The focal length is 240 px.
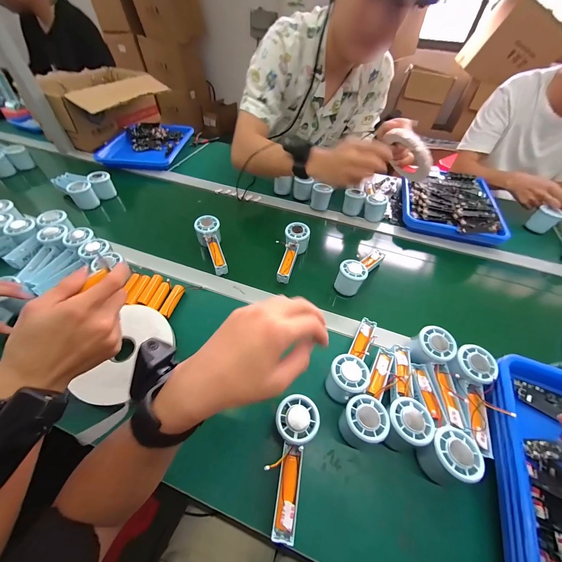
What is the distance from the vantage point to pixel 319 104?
71.5 centimetres

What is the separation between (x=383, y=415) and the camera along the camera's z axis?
0.329 meters

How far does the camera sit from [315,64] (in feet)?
2.105

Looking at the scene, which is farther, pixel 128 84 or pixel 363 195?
pixel 128 84

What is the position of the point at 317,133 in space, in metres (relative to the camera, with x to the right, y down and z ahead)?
(0.121, -0.495, 0.809)

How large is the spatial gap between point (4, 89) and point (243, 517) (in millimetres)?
1688

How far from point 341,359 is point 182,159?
0.893 meters

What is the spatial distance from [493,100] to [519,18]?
5.364 feet

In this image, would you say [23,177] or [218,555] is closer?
[218,555]

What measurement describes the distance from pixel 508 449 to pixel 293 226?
515 millimetres

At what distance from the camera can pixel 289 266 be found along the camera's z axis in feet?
1.759

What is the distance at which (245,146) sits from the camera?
0.649 m

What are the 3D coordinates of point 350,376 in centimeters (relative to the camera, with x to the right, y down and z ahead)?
(10.2, 14.2, 35.8)

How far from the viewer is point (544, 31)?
1546 mm

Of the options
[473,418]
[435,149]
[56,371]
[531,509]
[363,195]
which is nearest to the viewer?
[56,371]

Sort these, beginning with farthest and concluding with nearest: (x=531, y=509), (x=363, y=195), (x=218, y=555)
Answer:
(x=363, y=195)
(x=218, y=555)
(x=531, y=509)

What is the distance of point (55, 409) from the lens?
0.198 meters

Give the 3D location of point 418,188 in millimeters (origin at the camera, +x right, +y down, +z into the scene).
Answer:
(406, -273, 714)

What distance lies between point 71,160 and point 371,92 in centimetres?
106.4

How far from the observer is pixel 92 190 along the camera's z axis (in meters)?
0.670

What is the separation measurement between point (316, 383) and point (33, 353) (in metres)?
0.352

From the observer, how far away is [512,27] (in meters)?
1.639

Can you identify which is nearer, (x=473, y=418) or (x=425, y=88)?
(x=473, y=418)
